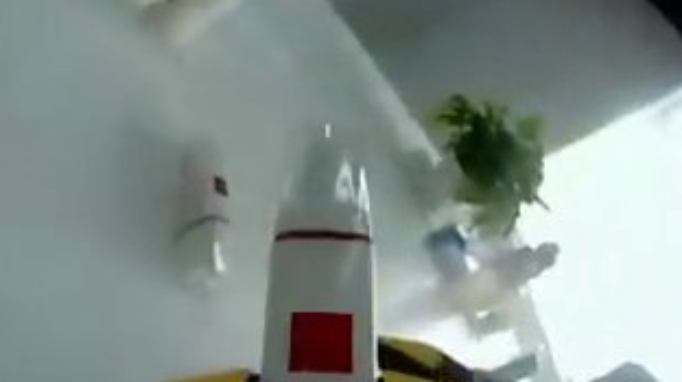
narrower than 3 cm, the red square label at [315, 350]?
Yes

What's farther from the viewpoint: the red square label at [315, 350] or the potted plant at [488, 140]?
The potted plant is farther.

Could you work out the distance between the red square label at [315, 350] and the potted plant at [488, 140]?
Looks like 42 in.

